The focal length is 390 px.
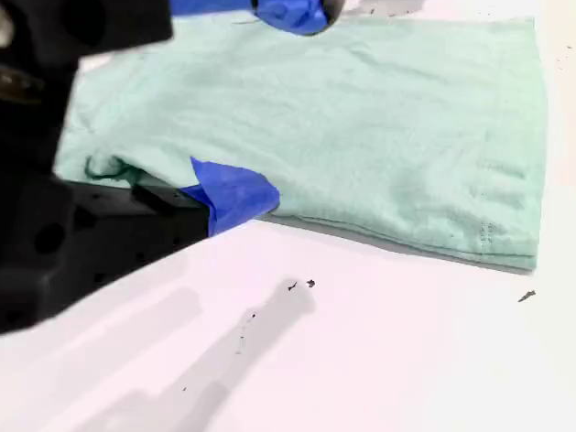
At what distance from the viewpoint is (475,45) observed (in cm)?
24.8

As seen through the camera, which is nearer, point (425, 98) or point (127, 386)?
point (127, 386)

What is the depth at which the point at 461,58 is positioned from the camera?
0.239m

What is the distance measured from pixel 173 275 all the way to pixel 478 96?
0.183 m

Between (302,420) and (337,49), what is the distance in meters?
0.242

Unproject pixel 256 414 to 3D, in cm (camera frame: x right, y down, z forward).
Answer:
(-0.8, 5.7, 10.6)

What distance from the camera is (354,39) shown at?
0.889ft

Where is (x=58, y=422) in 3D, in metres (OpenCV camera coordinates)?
(-0.059, 0.059, 0.110)

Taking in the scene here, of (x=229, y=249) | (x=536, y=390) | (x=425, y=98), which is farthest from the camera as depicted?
(x=425, y=98)

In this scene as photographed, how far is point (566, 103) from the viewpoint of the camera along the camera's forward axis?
0.636 feet

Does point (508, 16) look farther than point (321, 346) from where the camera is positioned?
Yes

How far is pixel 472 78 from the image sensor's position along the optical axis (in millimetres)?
222

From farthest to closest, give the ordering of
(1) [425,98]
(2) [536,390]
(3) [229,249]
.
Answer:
1. (1) [425,98]
2. (3) [229,249]
3. (2) [536,390]

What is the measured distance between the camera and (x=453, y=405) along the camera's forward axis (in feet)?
0.335

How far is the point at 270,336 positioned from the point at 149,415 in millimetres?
37

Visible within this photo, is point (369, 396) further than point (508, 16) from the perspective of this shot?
No

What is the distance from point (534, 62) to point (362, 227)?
0.172 metres

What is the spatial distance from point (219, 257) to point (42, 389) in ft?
0.206

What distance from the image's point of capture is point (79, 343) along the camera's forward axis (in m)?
0.127

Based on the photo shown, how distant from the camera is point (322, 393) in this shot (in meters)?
0.108

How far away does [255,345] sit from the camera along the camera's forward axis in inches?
4.72

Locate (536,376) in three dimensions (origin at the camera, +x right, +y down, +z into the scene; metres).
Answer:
(0.066, 0.047, 0.105)

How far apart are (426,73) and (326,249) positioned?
15.3 centimetres
